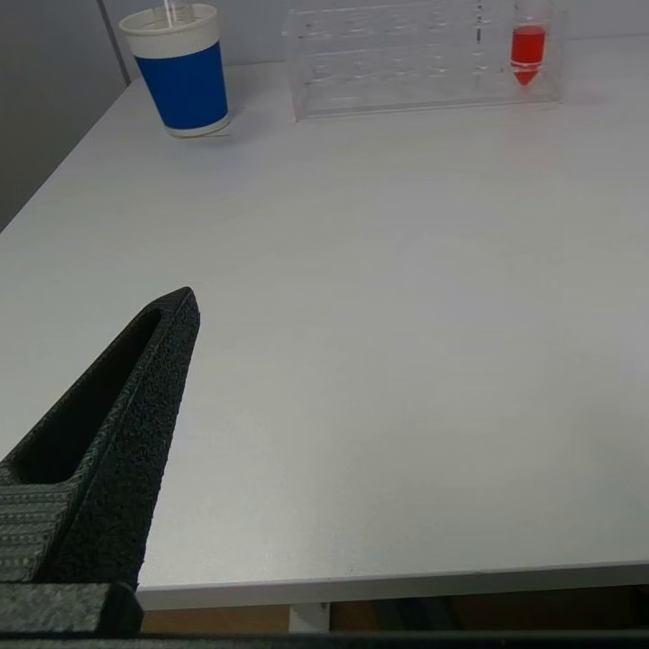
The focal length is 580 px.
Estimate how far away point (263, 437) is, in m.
0.264
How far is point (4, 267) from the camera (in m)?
0.382
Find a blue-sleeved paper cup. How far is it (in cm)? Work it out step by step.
Location: (175, 41)
Opposite edges: (142, 76), (222, 66)
Size in pixels = sqrt((222 - 142)^2 + (76 - 66)^2) = 81 px
Physical size: about 6.6 cm
Distance = focal length * physical size / size in pixels = 580 * 6.6 / 81 = 47.3 cm
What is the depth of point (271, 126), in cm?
52.7
